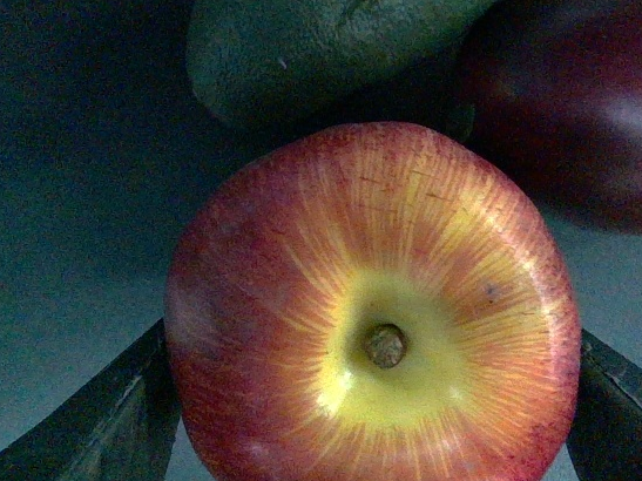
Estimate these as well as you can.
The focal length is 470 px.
Operator: if the hand moves 2 in straight ahead, does it still fall short of the dark green fruit located at (339, 18)
True or false?
Robot: false
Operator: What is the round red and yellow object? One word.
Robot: Apple
Operator: Shift needed to aim at the dark green fruit located at (339, 18), excluding any forward motion, in inches? A rough figure will do. Count right and down as positive.
Robot: +0, -2
Operator: To get the tool pointing straight at the spot located at (592, 87), which way do I go and by how much, in inches? A rough figure will do. Count right and down as positive.
Robot: +2, -2
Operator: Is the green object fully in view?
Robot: No, it is cut off by the top edge of the photo.
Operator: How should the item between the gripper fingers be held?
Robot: Gently, around its sides
